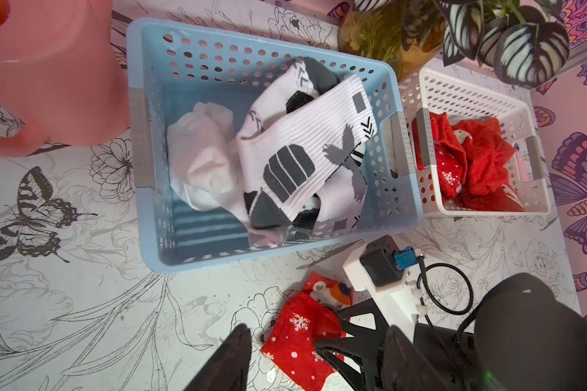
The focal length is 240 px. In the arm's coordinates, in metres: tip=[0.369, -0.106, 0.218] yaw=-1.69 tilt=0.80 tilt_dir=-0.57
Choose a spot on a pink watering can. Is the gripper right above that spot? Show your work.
Pink watering can: at (61, 83)
Where the gripper would land: (247, 291)
Error right in the image ≈ -0.150 m
Error up in the image ≈ 0.146 m
Image right, in the arm's axes = (cos(yaw), sin(yaw)) = (cos(-1.69), sin(-1.69)) = (-0.119, -0.993)
Image up, in the arm's axes = (-sin(yaw), cos(yaw)) = (0.993, -0.119)
Move = error right * image right + error up * image up = -0.150 * (-0.119, -0.993) + 0.146 * (0.993, -0.119) = (0.163, 0.132) m
Target = tip + move = (0.369, -0.106) + (0.163, 0.132) = (0.532, 0.026) m
Length of the move = sqrt(0.163^2 + 0.132^2) = 0.210 m
Lined up (within 0.02 m)? 0.210 >= 0.02, so no
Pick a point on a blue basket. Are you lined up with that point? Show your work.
Blue basket: at (189, 64)
Where the gripper would land: (247, 291)
Error right in the image ≈ -0.083 m
Error up in the image ≈ 0.227 m
Image right, in the arm's axes = (cos(yaw), sin(yaw)) = (cos(-1.69), sin(-1.69)) = (-0.119, -0.993)
Image up, in the arm's axes = (-sin(yaw), cos(yaw)) = (0.993, -0.119)
Move = error right * image right + error up * image up = -0.083 * (-0.119, -0.993) + 0.227 * (0.993, -0.119) = (0.235, 0.055) m
Target = tip + move = (0.369, -0.106) + (0.235, 0.055) = (0.604, -0.051) m
Length of the move = sqrt(0.235^2 + 0.055^2) = 0.241 m
Lined up (within 0.02 m)? 0.241 >= 0.02, so no
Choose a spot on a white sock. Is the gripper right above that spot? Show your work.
White sock: at (289, 159)
Where the gripper would land: (247, 291)
Error right in the image ≈ 0.022 m
Error up in the image ≈ 0.127 m
Image right, in the arm's axes = (cos(yaw), sin(yaw)) = (cos(-1.69), sin(-1.69)) = (-0.119, -0.993)
Image up, in the arm's axes = (-sin(yaw), cos(yaw)) = (0.993, -0.119)
Move = error right * image right + error up * image up = 0.022 * (-0.119, -0.993) + 0.127 * (0.993, -0.119) = (0.123, -0.037) m
Target = tip + move = (0.369, -0.106) + (0.123, -0.037) = (0.492, -0.143) m
Length of the move = sqrt(0.123^2 + (-0.037)^2) = 0.128 m
Lined up (within 0.02 m)? 0.128 >= 0.02, so no
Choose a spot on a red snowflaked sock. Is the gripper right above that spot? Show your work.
Red snowflaked sock: at (490, 152)
Where the gripper would land: (247, 291)
Error right in the image ≈ 0.365 m
Error up in the image ≈ 0.198 m
Image right, in the arm's axes = (cos(yaw), sin(yaw)) = (cos(-1.69), sin(-1.69)) = (-0.119, -0.993)
Image up, in the arm's axes = (-sin(yaw), cos(yaw)) = (0.993, -0.119)
Move = error right * image right + error up * image up = 0.365 * (-0.119, -0.993) + 0.198 * (0.993, -0.119) = (0.153, -0.386) m
Target = tip + move = (0.369, -0.106) + (0.153, -0.386) = (0.522, -0.492) m
Length of the move = sqrt(0.153^2 + (-0.386)^2) = 0.415 m
Lined up (within 0.02 m)? 0.415 >= 0.02, so no
